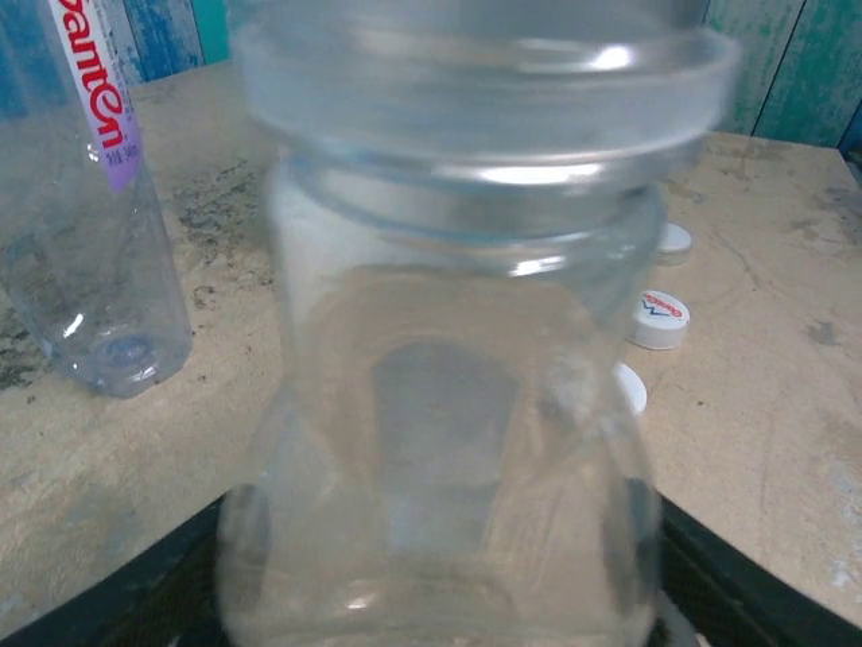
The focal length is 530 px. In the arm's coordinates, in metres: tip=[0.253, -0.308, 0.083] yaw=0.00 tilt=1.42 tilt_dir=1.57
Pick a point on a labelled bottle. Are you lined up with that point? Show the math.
Labelled bottle: pixel (88, 272)
Where the gripper would land, going straight down: below the image
Error right in the image ≈ -0.121 m
Error up in the image ≈ 0.097 m
Image right, in the arm's axes = (cos(yaw), sin(yaw)) = (cos(0.00), sin(0.00)) = (1.000, 0.000)
Image up, in the arm's axes = (-sin(yaw), cos(yaw)) = (0.000, 1.000)
Move = error right * image right + error up * image up = -0.121 * (1.000, 0.000) + 0.097 * (0.000, 1.000) = (-0.121, 0.097) m
Target = tip + move = (0.253, -0.308) + (-0.121, 0.097) = (0.132, -0.211) m
Length of the move = sqrt((-0.121)^2 + 0.097^2) = 0.155 m
Lined up (within 0.02 m)? 0.155 >= 0.02, so no
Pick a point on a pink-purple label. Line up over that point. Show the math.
Pink-purple label: pixel (112, 128)
Where the gripper would land, going straight down: below the image
Error right in the image ≈ -0.100 m
Error up in the image ≈ 0.106 m
Image right, in the arm's axes = (cos(yaw), sin(yaw)) = (cos(0.00), sin(0.00)) = (1.000, 0.000)
Image up, in the arm's axes = (-sin(yaw), cos(yaw)) = (0.000, 1.000)
Move = error right * image right + error up * image up = -0.100 * (1.000, 0.000) + 0.106 * (0.000, 1.000) = (-0.100, 0.106) m
Target = tip + move = (0.253, -0.308) + (-0.100, 0.106) = (0.153, -0.202) m
Length of the move = sqrt((-0.100)^2 + 0.106^2) = 0.146 m
Lined up before moving (within 0.02 m)? 0.146 >= 0.02, so no
